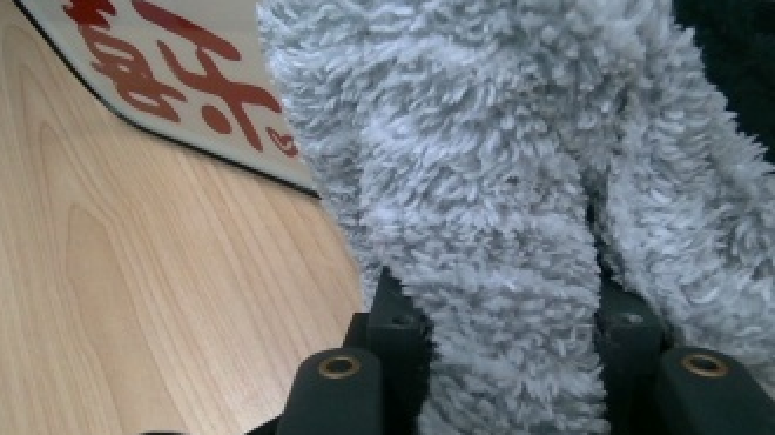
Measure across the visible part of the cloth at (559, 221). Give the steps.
Real size ≈ 6.9 cm
Endpoints: (363, 278), (764, 162)
Size in the image = √((764 − 363)² + (278 − 162)²) = 417 px
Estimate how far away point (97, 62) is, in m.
0.187
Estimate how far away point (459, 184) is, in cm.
7.6
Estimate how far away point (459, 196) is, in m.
0.076
